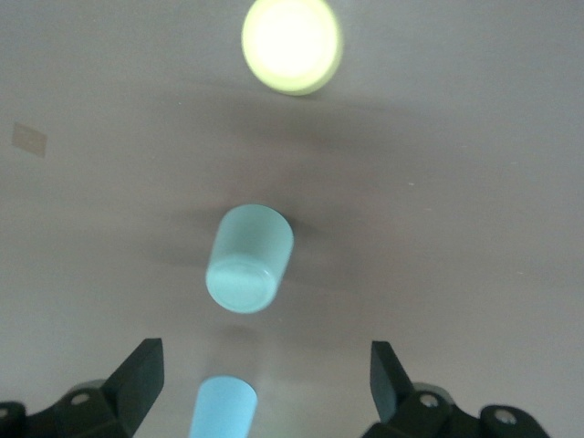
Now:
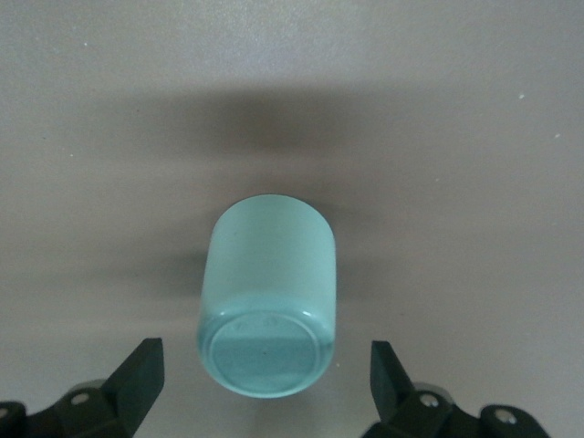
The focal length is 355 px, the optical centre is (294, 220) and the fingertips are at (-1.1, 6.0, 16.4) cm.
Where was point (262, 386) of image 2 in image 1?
[233, 303]
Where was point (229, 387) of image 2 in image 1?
[217, 300]
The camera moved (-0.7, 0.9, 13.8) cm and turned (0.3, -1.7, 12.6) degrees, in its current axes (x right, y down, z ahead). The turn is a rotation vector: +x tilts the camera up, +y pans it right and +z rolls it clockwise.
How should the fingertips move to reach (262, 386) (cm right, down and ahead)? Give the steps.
Same point in image 1: (233, 303)
Lens distortion: small
With the camera's turn undone = (233, 303) rotated by (-0.3, 1.7, -12.6) degrees = (263, 315)
Disparity in y = 315 - 386 = -71 px
Pixels from centre = 315 - 220 = 95 px
Depth = (focal length * move down - pixels from centre * move ahead) / disparity = (355 * 0.9 - 95 * 13.8) / (-71) = (319.5 - 1311) / (-71) = -991.5 / (-71) = 14.0 cm
Right of the camera = (x - centre x) * depth / focal length = (262 - 294) * 14.0 / 355 = -1.3 cm
Down from the camera = (y - centre y) * depth / focal length = (386 - 220) * 14.0 / 355 = 6.5 cm
Offset = (right, down, depth) - fingertips = (-1.3, 6.5, 14.0) - (-1.1, 6.0, 16.4) = (-0.2, 0.5, -2.4) cm
Between the fingers? maybe
